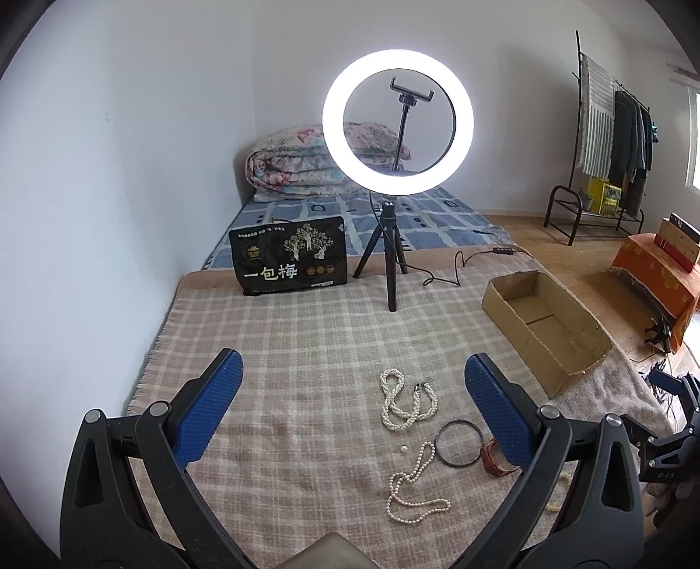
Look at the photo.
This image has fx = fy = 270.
Would the black snack bag at (x=291, y=256) make it through a 70 mm-wide passage? -> no
For my depth test, please say which of the loose pearl at (x=404, y=447) and the black snack bag at (x=291, y=256) is the farther object. -> the black snack bag
the checked blanket at (x=306, y=342) or the brown watch at (x=497, y=460) nearer to camera -> the brown watch
Checking: how far is the tripod at (x=392, y=245) from my camera right now? No need to be exact. -> approximately 505 mm
